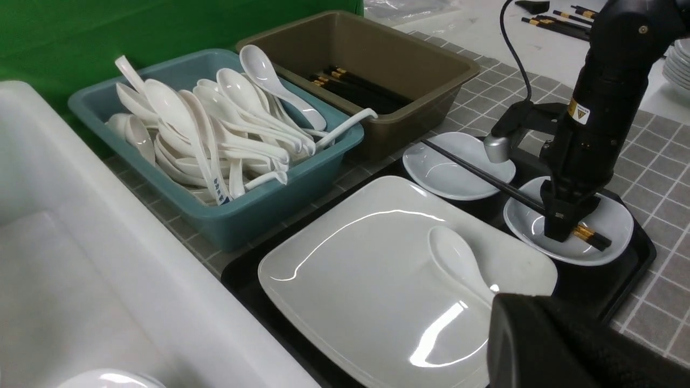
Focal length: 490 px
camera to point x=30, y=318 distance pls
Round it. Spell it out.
forty-six centimetres
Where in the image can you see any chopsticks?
x=484, y=175
